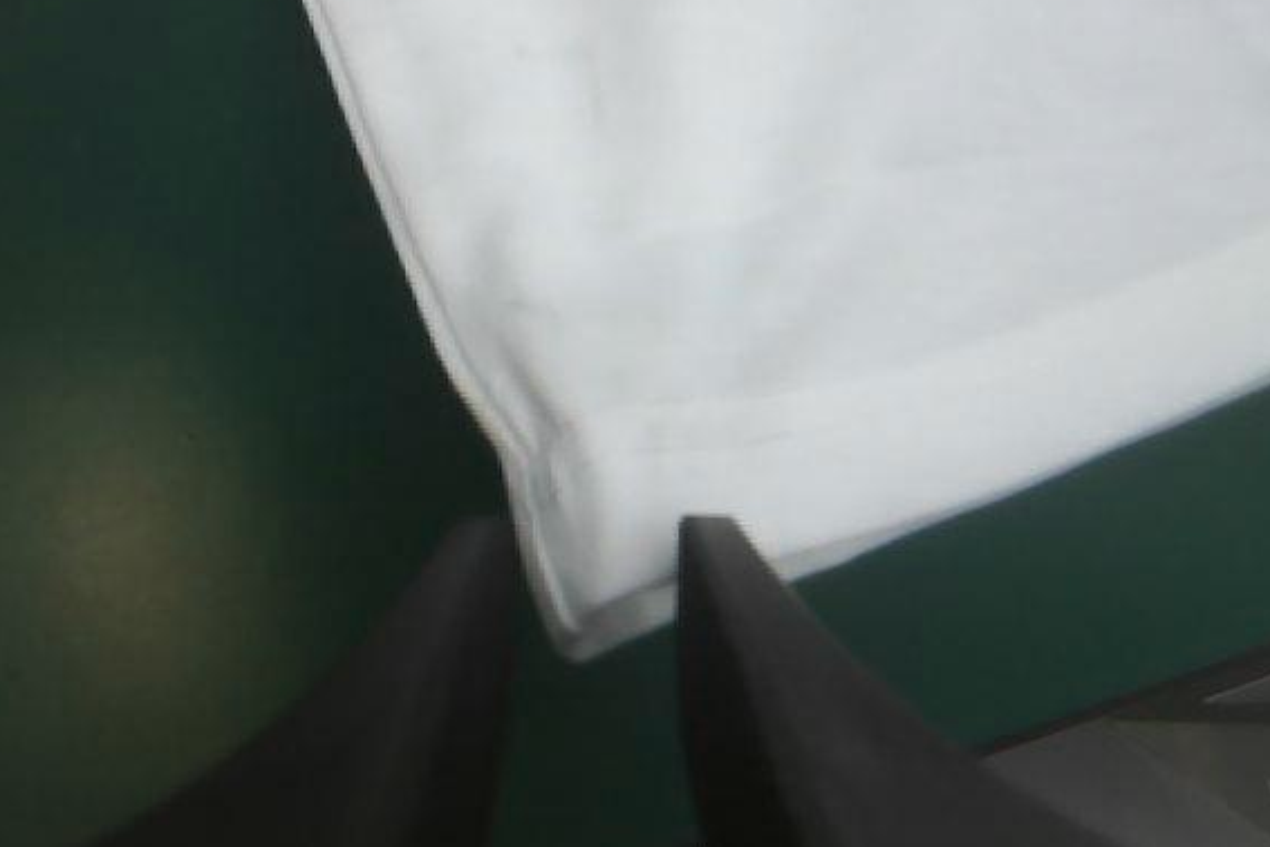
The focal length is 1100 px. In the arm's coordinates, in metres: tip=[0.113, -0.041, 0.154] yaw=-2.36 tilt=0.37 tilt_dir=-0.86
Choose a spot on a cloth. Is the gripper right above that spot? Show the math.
Cloth: at (841, 274)
Where the gripper would land: (590, 494)
Gap right in the picture: about 0.041 m
Gap up in the picture: about 0.036 m
Picture right, in the arm's axes = (cos(yaw), sin(yaw)) = (cos(-2.36), sin(-2.36)) = (-0.710, -0.704)
Picture up, in the arm's axes = (-sin(yaw), cos(yaw)) = (0.704, -0.710)
Move = gap right * picture right + gap up * picture up = 0.041 * (-0.710, -0.704) + 0.036 * (0.704, -0.710) = (-0.004, -0.054) m
New position = tip + move = (0.113, -0.041) + (-0.004, -0.054) = (0.109, -0.095) m
Length of the move = sqrt((-0.004)^2 + (-0.054)^2) = 0.054 m
Lined up (within 0.02 m)? 0.054 >= 0.02, so no
